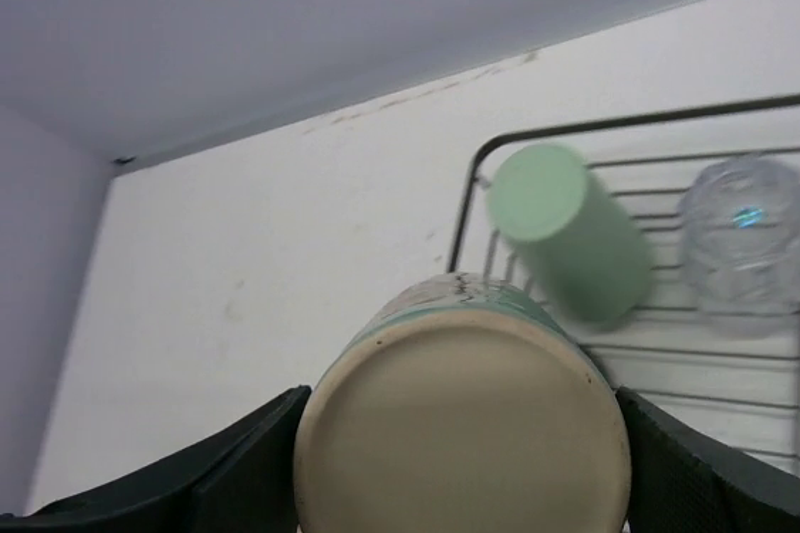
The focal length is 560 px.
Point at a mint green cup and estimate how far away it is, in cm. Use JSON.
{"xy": [569, 238], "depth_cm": 30.7}
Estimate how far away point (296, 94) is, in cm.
66.7
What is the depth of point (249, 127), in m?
0.711
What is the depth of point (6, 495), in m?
0.698
